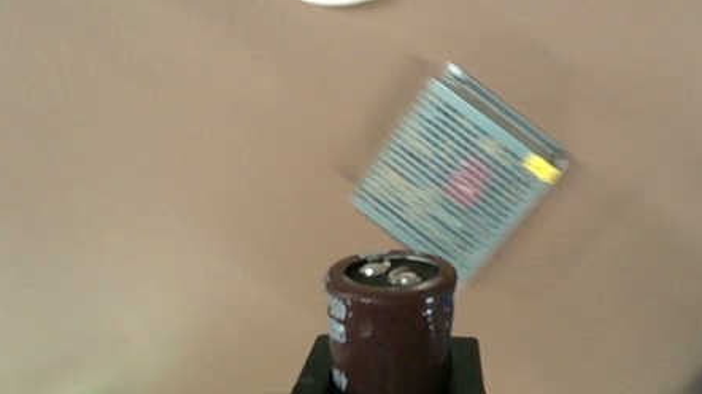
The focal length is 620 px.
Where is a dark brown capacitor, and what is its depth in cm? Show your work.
Position in the image: (391, 299)
Edges: (339, 392), (447, 392)
Span in the image = 447 - 339 = 108 px
Real span ≈ 2.3 cm
Distance = focal length * real span / span in the image = 620 * 2.3 / 108 = 13.2 cm
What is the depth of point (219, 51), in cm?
46.7
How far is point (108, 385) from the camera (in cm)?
60.1
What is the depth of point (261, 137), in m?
0.480
